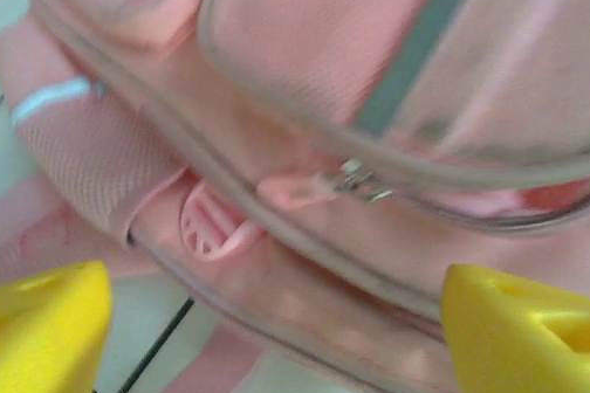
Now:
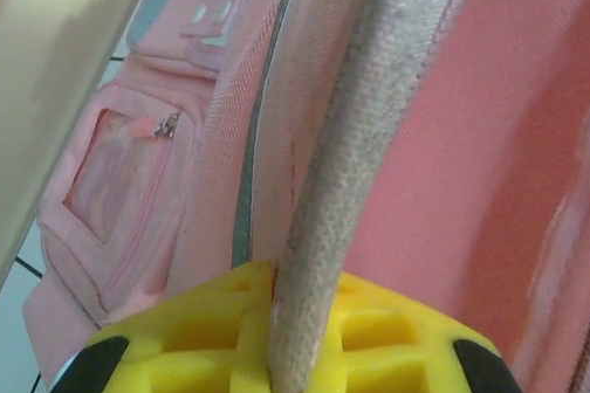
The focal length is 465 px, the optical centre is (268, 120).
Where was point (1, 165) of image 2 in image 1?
out of view
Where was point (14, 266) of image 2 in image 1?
out of view
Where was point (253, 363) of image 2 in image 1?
on the gripper
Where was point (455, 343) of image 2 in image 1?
on the gripper
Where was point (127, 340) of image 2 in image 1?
on the gripper
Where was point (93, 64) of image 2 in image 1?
out of view
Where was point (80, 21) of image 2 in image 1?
out of view
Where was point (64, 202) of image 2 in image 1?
out of view
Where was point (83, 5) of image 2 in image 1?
out of view
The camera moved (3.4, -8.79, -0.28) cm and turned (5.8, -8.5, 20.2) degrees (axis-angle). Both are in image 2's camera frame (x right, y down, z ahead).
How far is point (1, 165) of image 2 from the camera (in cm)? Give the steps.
In image 1: out of view, so can't triangulate
Depth ~ 42.1 cm
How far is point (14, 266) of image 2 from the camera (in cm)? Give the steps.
In image 1: out of view, so can't triangulate
Depth ~ 39.9 cm
